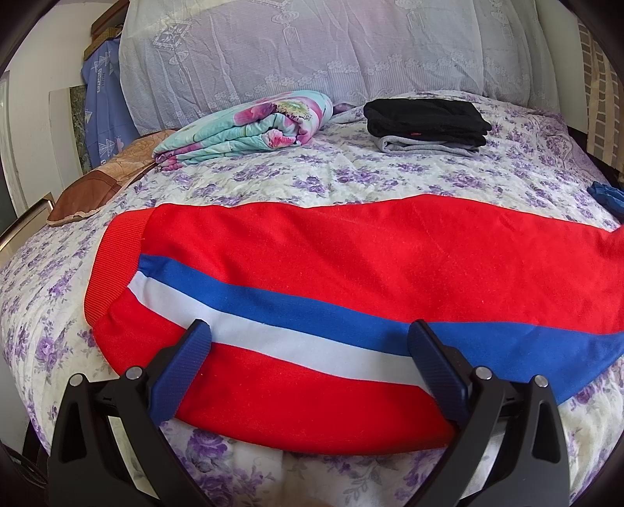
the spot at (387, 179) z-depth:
0.291 metres
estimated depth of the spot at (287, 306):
0.118 metres
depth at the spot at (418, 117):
0.391 metres
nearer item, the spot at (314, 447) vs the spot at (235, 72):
The spot at (314, 447)
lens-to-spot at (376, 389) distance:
0.084 metres
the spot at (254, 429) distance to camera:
0.070 metres
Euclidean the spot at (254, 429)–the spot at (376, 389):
0.050 metres
